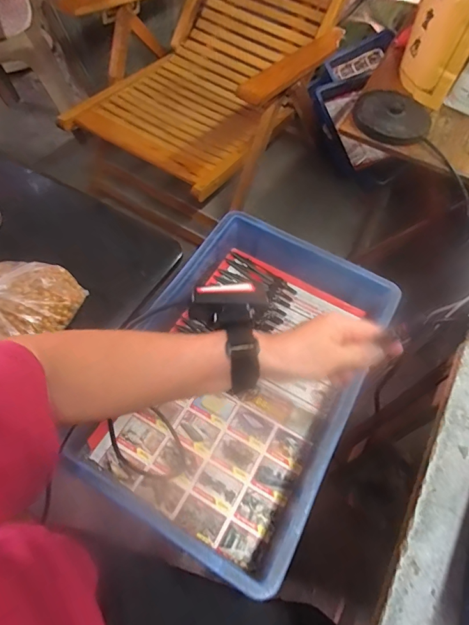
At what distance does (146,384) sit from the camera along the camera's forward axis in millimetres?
329

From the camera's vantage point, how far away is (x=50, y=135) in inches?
57.04

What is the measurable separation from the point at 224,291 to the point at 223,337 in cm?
4.4

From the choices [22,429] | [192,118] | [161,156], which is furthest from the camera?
[192,118]

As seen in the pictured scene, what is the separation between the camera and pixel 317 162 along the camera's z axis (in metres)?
1.408

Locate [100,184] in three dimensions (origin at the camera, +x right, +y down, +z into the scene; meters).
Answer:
(-0.464, -0.444, 1.395)

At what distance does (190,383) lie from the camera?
13.46 inches

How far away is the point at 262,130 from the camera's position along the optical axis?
1.005 m

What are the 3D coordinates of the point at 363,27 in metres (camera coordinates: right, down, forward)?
(0.488, -1.073, 1.518)

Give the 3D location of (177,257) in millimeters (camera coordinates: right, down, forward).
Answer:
(-88, -84, 621)

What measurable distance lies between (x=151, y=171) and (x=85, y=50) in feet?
1.606

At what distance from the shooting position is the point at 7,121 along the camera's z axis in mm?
1423

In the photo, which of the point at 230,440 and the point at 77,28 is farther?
the point at 77,28

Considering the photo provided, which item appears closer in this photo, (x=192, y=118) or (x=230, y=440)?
(x=230, y=440)

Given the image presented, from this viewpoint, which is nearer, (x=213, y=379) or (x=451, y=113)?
(x=213, y=379)

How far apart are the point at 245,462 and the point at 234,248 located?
0.340 m

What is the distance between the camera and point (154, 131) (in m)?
1.074

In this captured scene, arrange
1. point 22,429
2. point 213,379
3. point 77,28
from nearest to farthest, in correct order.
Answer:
point 22,429, point 213,379, point 77,28

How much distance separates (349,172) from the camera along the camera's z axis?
4.480 feet

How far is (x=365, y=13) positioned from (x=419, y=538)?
1875 millimetres

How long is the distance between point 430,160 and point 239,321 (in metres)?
0.612

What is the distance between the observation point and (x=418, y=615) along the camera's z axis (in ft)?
1.038

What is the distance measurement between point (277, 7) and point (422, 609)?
55.28 inches
